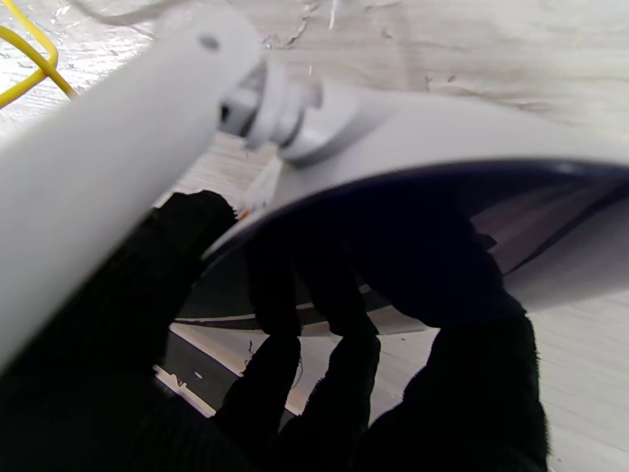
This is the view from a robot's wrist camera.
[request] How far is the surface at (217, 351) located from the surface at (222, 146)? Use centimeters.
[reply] It's about 31.0 cm.
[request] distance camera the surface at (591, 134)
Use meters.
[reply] The surface at (591, 134) sits about 0.111 m away.
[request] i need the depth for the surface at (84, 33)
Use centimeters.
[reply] The surface at (84, 33) sits about 17.7 cm away.
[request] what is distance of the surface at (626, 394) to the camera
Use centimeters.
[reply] 16.9 cm, roughly.
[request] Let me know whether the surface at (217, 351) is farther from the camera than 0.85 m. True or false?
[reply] False
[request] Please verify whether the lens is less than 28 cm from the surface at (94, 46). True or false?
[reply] True
